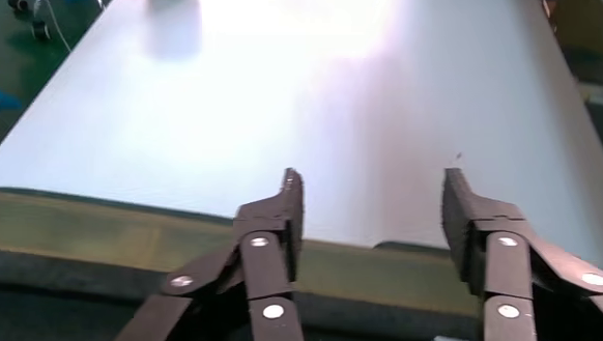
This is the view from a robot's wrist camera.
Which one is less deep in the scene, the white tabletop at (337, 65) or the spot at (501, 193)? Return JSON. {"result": "spot at (501, 193)"}
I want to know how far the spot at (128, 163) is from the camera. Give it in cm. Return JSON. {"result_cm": 40.6}
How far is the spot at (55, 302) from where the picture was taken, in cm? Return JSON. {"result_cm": 28.7}
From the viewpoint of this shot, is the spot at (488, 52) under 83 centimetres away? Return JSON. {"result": true}
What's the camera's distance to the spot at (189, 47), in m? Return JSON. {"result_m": 0.519}
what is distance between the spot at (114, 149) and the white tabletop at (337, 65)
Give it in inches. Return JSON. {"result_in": 9.9}
